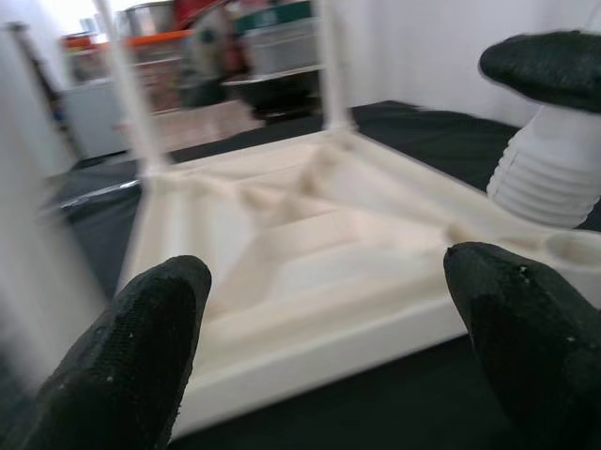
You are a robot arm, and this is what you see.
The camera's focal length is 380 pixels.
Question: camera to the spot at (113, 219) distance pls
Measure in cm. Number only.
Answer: 52.3

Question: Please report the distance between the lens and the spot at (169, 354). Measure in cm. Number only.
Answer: 7.4

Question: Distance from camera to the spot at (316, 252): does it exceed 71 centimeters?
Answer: no

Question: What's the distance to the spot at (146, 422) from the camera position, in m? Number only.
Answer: 0.065

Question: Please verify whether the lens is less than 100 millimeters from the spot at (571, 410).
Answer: yes

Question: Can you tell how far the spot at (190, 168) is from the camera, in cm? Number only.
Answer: 56.6

